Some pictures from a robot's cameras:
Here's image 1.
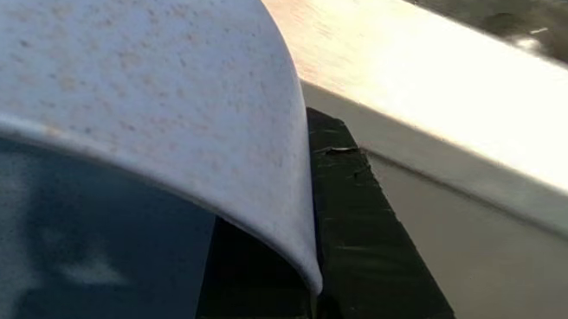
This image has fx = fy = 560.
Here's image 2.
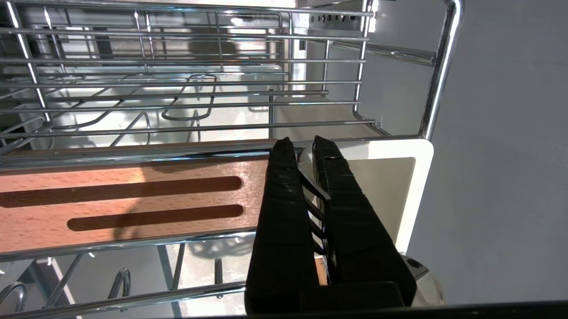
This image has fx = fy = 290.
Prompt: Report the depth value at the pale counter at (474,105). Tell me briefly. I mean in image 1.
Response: Around 35.8 centimetres.

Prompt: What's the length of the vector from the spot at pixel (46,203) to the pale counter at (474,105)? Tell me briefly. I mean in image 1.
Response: 27.1 centimetres or so.

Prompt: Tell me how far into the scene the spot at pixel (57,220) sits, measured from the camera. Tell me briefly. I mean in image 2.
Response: The spot at pixel (57,220) sits about 13.2 centimetres away.

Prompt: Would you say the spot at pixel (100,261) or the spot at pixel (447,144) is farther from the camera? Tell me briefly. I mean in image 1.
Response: My answer is the spot at pixel (447,144).

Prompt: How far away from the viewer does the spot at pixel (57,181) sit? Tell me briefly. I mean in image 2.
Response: The depth is 12.4 centimetres.

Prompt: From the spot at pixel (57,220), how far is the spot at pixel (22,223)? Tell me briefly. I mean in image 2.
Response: About 1.4 centimetres apart.

